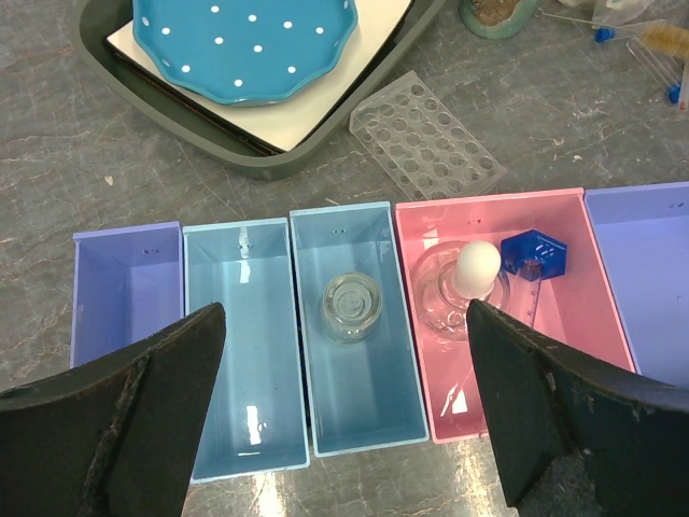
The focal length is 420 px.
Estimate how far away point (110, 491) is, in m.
0.079
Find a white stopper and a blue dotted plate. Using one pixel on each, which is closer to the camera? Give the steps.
White stopper: at (477, 269), depth ≈ 26.5 cm
Blue dotted plate: at (233, 51), depth ≈ 37.4 cm
Comparison: 26.5 < 37.4
Answer: white stopper
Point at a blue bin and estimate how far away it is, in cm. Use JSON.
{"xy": [364, 390], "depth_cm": 34.2}
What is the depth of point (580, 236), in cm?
32.8
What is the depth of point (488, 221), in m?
0.357
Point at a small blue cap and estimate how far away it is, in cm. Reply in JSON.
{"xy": [532, 245], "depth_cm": 34.0}
